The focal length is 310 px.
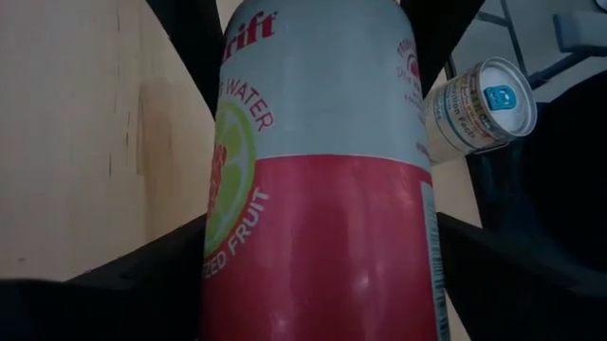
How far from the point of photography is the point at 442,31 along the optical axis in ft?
0.307

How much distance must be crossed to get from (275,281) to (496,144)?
188 mm

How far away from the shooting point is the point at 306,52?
7.4 cm

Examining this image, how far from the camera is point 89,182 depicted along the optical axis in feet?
0.664

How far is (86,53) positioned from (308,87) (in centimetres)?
22.8

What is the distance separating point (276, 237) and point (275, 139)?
22 millimetres

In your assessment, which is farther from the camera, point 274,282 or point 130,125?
point 130,125

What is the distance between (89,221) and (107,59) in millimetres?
119

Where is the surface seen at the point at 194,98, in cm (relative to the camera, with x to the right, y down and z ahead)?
(-8.9, -6.0, 24.5)

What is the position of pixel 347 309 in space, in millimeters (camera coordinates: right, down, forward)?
(8, 27, 60)

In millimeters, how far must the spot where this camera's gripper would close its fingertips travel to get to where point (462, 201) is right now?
288

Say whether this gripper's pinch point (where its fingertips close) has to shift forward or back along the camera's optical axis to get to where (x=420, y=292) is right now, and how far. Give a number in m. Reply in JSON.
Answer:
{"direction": "back", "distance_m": 0.043}

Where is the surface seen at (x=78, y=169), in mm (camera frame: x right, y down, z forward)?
(-151, -3, 201)

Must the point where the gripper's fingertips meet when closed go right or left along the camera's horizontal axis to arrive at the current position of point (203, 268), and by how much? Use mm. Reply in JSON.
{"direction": "left", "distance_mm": 36}

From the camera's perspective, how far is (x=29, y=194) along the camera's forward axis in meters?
0.188

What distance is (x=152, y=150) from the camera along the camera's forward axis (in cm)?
22.3

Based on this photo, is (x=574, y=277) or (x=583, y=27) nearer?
(x=574, y=277)

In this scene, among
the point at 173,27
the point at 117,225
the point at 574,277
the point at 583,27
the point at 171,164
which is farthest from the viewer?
the point at 583,27

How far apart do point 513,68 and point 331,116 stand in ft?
0.601

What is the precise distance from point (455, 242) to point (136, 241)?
0.198 metres

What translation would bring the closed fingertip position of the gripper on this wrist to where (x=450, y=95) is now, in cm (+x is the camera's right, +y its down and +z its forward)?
(8.1, -6.8, 8.3)

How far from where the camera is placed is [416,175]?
0.074 metres

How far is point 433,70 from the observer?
0.340 feet

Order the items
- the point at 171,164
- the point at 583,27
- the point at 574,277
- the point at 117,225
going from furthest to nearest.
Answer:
the point at 583,27 > the point at 171,164 > the point at 117,225 > the point at 574,277

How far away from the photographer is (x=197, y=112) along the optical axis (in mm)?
244

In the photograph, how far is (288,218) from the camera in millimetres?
65

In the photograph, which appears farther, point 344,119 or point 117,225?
point 117,225
